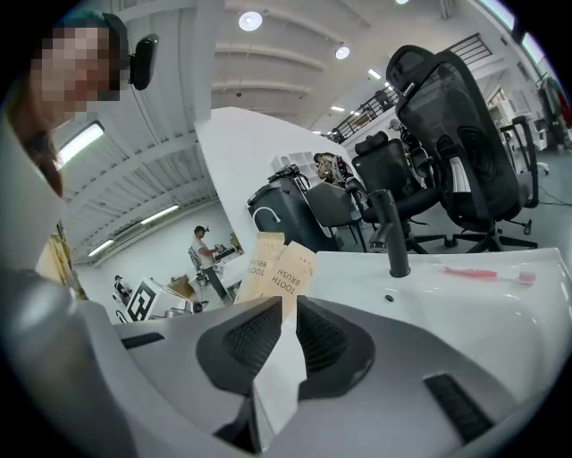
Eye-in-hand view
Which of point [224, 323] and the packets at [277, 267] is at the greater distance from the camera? the packets at [277, 267]
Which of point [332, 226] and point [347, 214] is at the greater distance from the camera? point [332, 226]
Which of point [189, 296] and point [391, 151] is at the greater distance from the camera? point [189, 296]
